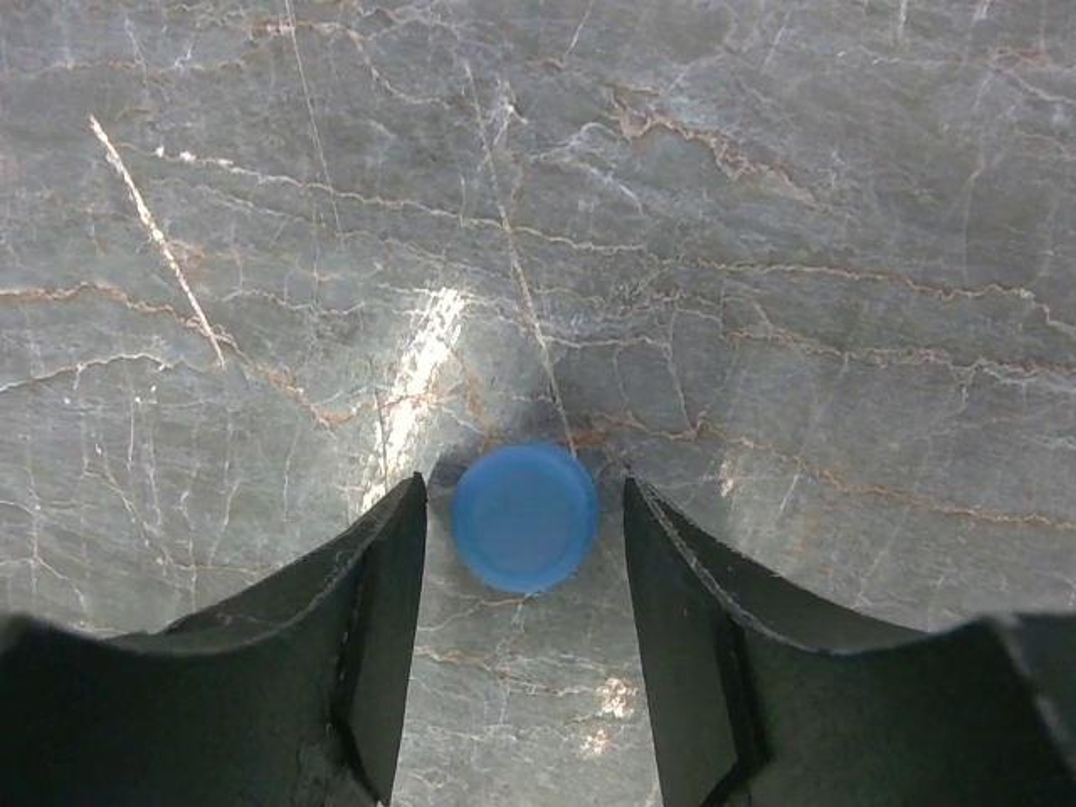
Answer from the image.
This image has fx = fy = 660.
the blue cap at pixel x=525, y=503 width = 3.2 cm
